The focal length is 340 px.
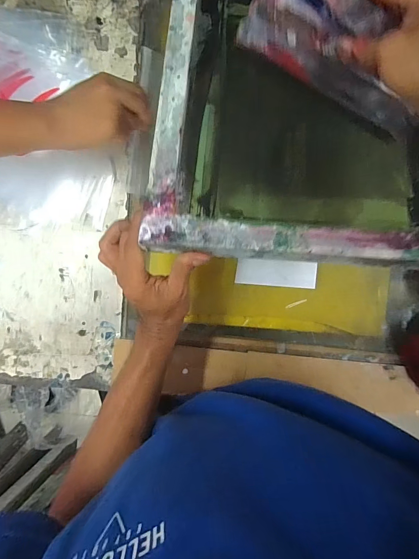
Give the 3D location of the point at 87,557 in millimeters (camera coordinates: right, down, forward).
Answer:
(-72, 163, 211)

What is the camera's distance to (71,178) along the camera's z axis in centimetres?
49.5

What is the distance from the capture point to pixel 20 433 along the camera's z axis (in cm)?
122.5

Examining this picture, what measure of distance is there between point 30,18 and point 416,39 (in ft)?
1.651

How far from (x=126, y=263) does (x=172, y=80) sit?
0.205 meters

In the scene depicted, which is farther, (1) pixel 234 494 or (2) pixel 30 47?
(2) pixel 30 47

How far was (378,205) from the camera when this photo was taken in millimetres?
377

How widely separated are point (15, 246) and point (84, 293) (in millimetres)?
127

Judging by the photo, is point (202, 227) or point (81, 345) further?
point (81, 345)

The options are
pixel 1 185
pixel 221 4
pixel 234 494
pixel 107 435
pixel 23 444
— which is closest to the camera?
pixel 234 494

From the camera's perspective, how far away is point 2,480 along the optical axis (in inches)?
41.42

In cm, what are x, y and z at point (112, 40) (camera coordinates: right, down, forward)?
(-14.2, -35.0, 46.5)

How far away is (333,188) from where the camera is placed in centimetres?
38.2

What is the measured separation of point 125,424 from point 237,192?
11.15 inches

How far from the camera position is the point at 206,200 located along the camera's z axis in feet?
1.215

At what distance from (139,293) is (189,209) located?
0.343ft

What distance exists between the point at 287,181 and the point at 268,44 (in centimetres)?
13.7

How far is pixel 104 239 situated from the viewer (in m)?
0.358

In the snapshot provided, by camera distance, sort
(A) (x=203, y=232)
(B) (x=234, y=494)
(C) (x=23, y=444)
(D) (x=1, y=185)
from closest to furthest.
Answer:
1. (B) (x=234, y=494)
2. (A) (x=203, y=232)
3. (D) (x=1, y=185)
4. (C) (x=23, y=444)

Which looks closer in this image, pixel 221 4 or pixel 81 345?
pixel 221 4

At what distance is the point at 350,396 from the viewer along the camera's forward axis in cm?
54.1

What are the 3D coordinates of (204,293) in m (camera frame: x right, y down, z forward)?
(-0.009, 0.021, 0.565)

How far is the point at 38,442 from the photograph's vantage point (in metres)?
1.186
